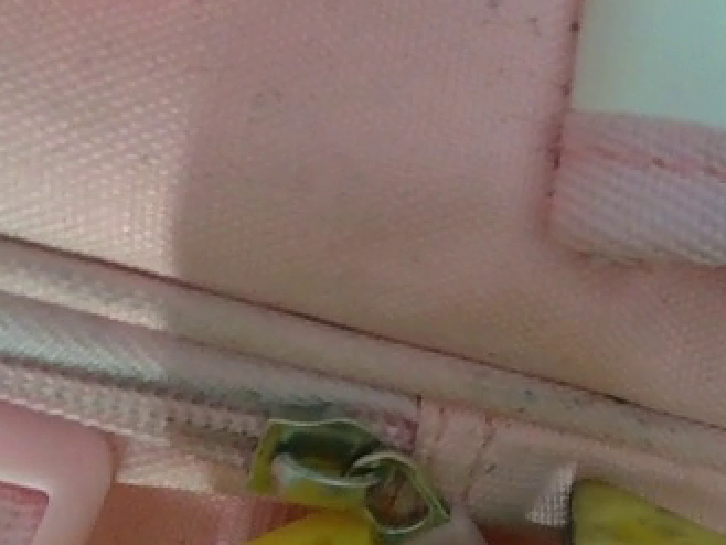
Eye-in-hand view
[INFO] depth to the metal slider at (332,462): 7.9 cm
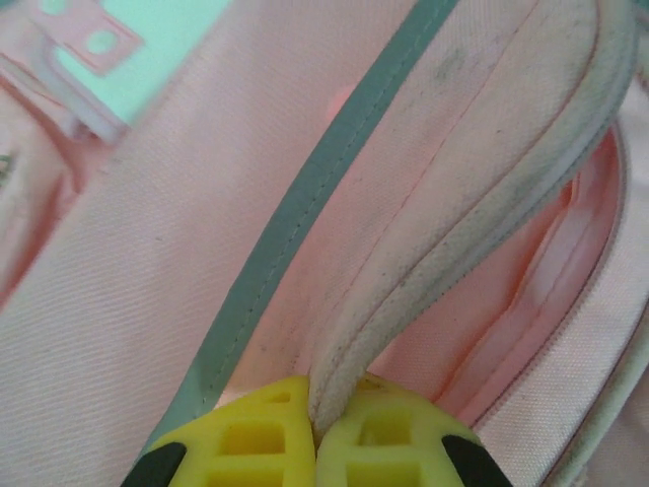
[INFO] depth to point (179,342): 12.9 cm
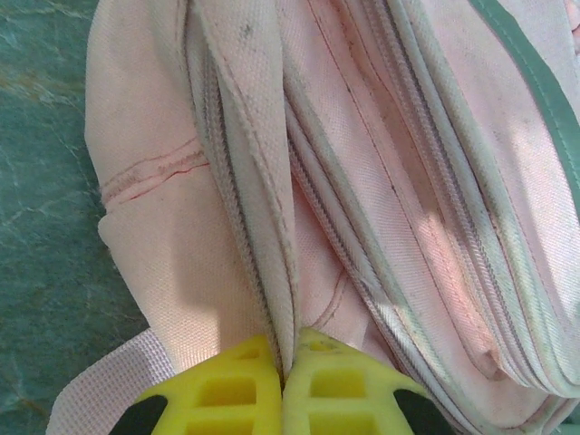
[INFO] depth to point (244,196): 7.2 cm
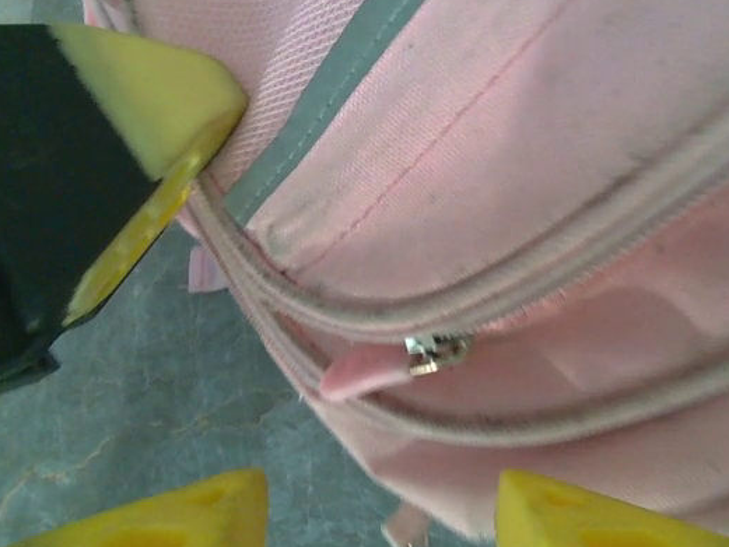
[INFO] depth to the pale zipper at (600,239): 9.6 cm
